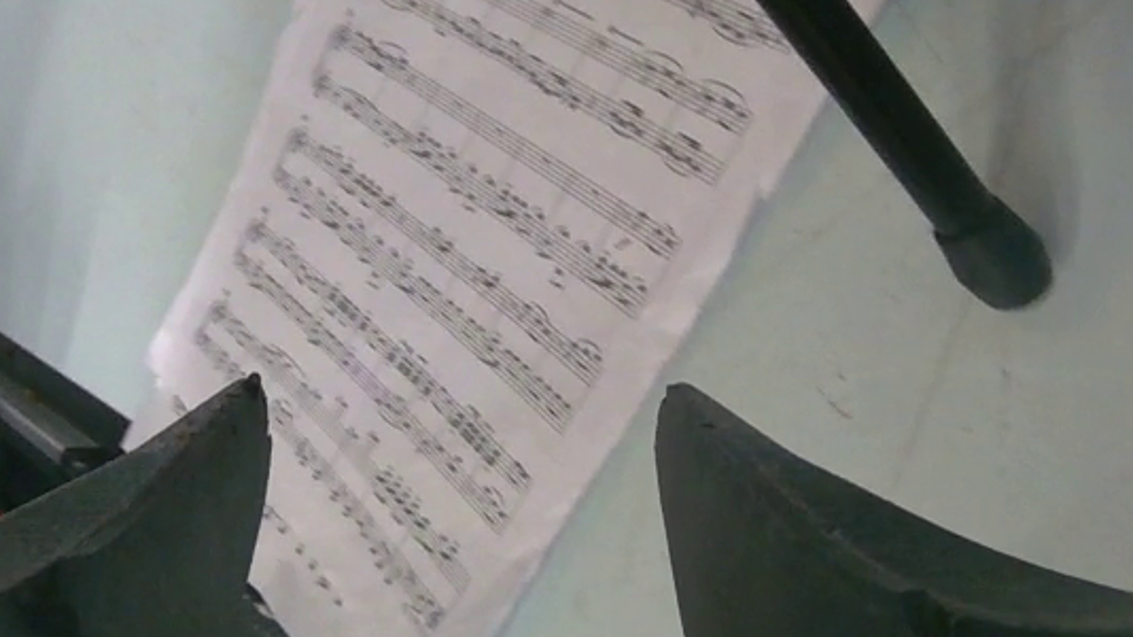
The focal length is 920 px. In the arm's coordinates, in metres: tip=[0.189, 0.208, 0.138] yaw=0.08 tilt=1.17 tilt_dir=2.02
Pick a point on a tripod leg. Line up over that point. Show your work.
Tripod leg: at (996, 255)
Going straight down, the gripper lands at: (768, 406)
Gap right in the image: about 0.060 m
Gap up in the image: about 0.031 m
Image right, in the arm's axes = (cos(yaw), sin(yaw)) = (cos(0.08), sin(0.08)) = (0.997, 0.080)
Image up, in the arm's axes = (-sin(yaw), cos(yaw)) = (-0.080, 0.997)
Move = gap right * image right + gap up * image up = 0.060 * (0.997, 0.080) + 0.031 * (-0.080, 0.997) = (0.057, 0.036) m
Goal = tip + move = (0.189, 0.208) + (0.057, 0.036) = (0.246, 0.244) m
Length of the move = sqrt(0.057^2 + 0.036^2) = 0.067 m
Lined up before the move (within 0.02 m)? 0.067 >= 0.02, so no
